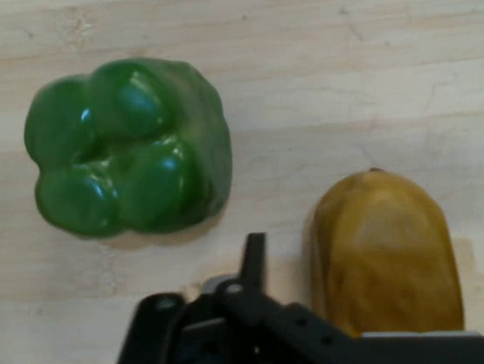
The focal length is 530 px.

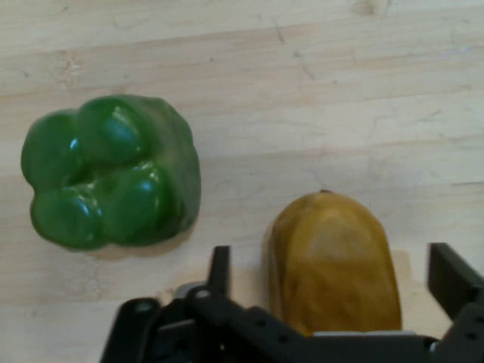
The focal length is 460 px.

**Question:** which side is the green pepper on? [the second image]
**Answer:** Left.

